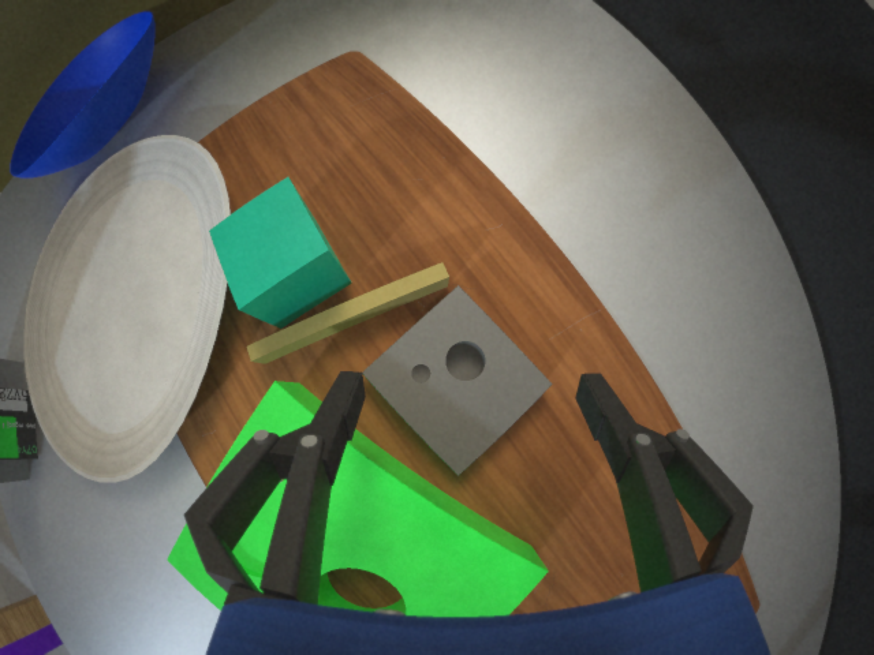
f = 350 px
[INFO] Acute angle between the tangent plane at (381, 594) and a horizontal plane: 0 deg
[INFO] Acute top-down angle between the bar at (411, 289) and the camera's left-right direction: 23 deg
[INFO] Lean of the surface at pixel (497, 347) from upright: 90 deg
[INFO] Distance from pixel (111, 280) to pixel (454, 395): 28 cm
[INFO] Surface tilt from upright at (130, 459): 59 deg
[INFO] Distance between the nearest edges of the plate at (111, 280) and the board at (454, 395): 9 cm
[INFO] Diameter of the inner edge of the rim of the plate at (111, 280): 27 cm
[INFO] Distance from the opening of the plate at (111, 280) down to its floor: 2 cm
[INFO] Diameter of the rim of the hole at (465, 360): 2 cm
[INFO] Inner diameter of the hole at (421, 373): 1 cm
